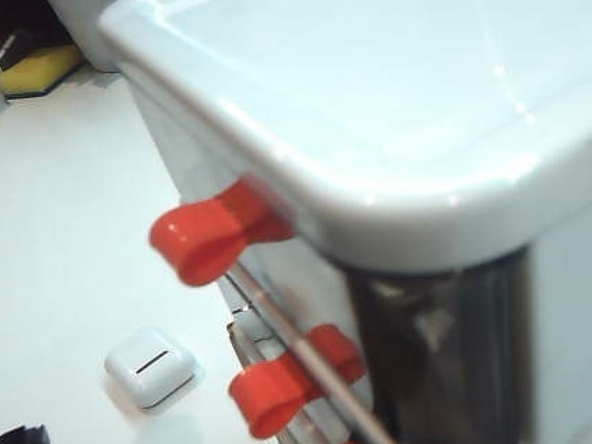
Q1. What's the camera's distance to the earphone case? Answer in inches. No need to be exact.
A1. 16 inches

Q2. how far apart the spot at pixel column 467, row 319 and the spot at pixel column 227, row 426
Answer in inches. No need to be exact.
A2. 12 inches

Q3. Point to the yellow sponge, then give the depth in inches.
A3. column 42, row 65, 38 inches

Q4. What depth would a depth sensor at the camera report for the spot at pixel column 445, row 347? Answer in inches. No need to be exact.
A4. 3 inches

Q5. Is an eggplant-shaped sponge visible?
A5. No

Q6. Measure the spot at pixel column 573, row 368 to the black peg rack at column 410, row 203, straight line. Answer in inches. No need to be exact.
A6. No black peg rack visible

